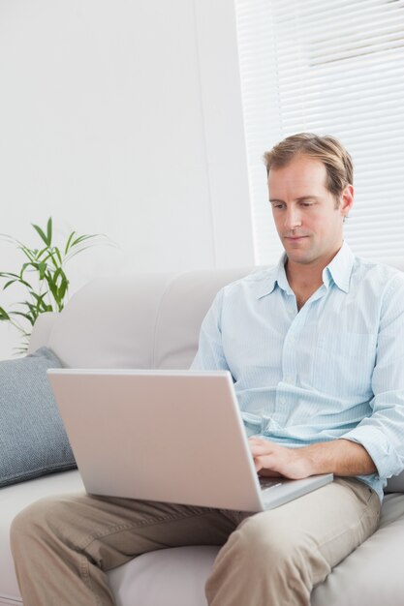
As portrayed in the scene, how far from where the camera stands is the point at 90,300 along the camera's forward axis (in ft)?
8.87

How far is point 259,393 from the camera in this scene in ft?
6.46

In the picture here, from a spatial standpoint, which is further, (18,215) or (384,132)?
(18,215)

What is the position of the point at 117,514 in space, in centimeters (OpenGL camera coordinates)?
(-17, -42, -171)

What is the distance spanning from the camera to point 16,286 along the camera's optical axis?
13.7ft

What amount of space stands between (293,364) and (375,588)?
59cm

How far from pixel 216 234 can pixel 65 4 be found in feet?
4.31

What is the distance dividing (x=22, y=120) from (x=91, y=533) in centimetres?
282

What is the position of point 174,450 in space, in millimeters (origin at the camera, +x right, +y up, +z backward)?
(-46, -249, -1456)

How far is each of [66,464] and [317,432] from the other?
859 millimetres

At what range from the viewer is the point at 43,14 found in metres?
3.95

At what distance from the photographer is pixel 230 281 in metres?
2.39

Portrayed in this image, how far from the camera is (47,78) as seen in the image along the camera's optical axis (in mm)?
3961

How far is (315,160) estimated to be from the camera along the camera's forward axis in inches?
78.5

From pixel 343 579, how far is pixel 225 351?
2.39 ft

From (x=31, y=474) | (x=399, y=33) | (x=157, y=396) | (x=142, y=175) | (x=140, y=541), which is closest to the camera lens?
(x=157, y=396)

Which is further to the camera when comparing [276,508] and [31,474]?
[31,474]

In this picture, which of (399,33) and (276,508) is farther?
(399,33)

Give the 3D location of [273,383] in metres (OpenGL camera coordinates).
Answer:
(0.16, -0.18, -1.96)

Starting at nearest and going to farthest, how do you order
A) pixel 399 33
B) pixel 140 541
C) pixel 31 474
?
pixel 140 541 → pixel 31 474 → pixel 399 33

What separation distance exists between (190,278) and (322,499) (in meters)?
1.08

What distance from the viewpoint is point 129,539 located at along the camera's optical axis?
1717 mm

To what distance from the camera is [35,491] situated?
2.22m
